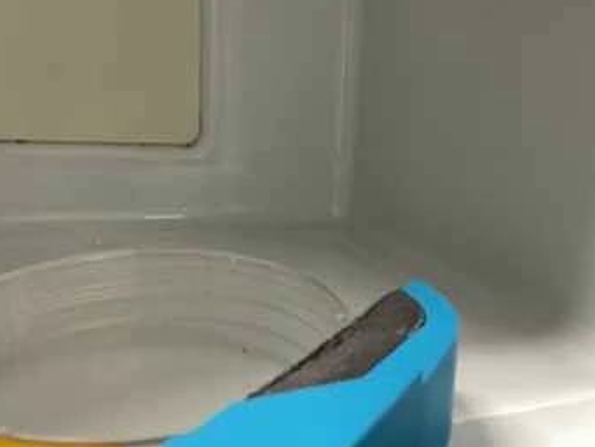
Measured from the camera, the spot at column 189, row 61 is 38.7 cm away.
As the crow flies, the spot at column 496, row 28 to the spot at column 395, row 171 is 10.1 cm.
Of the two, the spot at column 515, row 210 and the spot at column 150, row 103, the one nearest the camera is the spot at column 515, row 210.
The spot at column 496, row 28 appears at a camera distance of 29.8 cm.
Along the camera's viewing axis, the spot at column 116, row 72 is 37.6 cm out.
